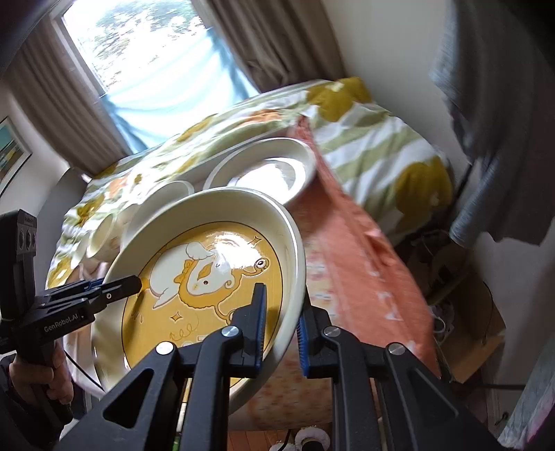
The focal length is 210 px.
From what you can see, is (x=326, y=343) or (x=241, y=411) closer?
(x=326, y=343)

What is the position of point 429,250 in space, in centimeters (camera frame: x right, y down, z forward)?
(48.1, 4.4, 55.3)

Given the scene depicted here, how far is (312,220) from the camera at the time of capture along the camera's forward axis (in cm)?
26.3

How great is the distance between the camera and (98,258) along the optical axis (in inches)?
12.77

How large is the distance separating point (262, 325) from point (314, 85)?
1.201 m

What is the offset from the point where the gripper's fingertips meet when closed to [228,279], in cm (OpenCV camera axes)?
(-3.8, -0.5, 2.3)

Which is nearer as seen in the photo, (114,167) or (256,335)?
(256,335)

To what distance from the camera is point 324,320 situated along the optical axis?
8.6cm

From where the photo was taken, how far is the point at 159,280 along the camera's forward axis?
0.571ft

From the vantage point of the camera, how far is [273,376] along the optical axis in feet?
0.576

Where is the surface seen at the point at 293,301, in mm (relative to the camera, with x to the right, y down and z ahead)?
(7, 30, 96)

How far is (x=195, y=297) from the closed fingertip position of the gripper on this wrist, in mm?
69

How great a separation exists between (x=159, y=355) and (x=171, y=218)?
0.158m

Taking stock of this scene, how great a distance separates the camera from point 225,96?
1.249 meters

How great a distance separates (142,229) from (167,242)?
3.0 centimetres

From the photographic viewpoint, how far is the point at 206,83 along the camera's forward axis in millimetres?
1135

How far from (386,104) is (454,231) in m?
0.825

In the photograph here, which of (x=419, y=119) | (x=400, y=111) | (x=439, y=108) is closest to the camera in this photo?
(x=439, y=108)

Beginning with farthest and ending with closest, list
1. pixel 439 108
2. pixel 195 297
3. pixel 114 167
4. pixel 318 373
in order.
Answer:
1. pixel 114 167
2. pixel 439 108
3. pixel 195 297
4. pixel 318 373

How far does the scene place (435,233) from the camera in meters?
0.548

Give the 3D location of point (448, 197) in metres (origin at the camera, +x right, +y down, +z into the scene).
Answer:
(0.485, -0.112, 0.458)

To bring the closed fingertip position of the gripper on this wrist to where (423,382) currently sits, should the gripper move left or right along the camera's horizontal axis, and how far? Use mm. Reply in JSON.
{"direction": "right", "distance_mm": 48}

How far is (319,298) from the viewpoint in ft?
0.679

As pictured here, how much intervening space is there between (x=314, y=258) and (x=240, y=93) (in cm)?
150.1

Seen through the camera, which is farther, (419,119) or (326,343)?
(419,119)

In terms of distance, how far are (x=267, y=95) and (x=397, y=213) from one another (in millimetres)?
960

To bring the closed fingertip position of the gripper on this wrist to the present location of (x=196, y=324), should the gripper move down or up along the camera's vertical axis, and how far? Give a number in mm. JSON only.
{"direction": "down", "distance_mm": 26}
